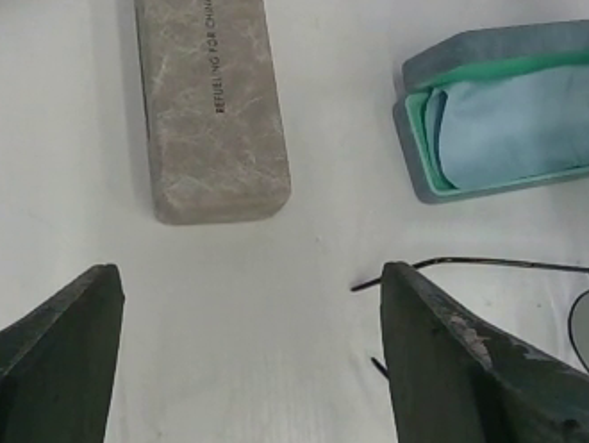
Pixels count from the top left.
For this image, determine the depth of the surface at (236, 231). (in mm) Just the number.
368
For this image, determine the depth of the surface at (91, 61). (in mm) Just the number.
366
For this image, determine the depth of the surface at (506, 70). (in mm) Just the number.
384
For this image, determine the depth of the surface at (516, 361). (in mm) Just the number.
93
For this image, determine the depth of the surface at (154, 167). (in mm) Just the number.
337
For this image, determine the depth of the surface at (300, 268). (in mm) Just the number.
374
